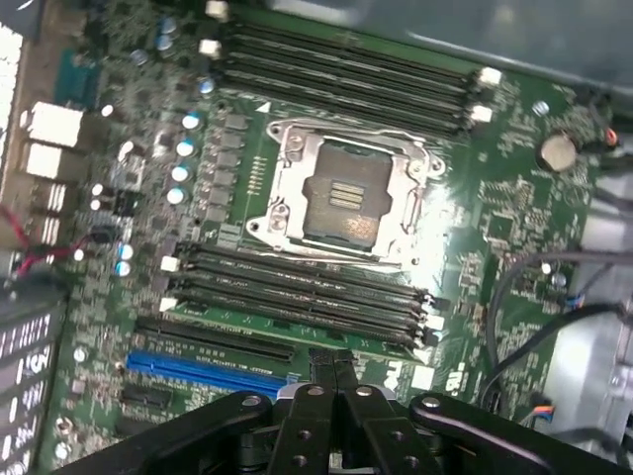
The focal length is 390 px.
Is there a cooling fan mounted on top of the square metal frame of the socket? No, nothing is mounted on top of the socket frame.
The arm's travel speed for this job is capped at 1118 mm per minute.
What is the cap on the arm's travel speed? The arm's travel speed is capped at 1118 mm per minute.
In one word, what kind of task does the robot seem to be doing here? Assembly
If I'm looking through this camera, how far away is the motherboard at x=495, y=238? About 22.7 cm from the camera.
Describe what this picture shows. A black gripper reaches in from the bottom edge over a green computer motherboard with a metal-framed socket, rows of black memory slots, a blue expansion slot and some dark cables on the right.
